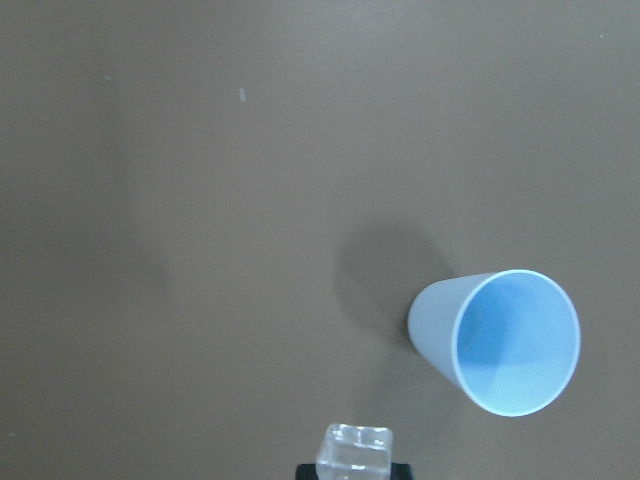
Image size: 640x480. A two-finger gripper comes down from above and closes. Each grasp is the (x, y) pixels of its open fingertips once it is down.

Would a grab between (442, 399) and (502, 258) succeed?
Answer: Yes

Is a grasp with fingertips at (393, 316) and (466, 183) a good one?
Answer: No

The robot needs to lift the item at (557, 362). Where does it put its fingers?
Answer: [[469, 410], [505, 260]]

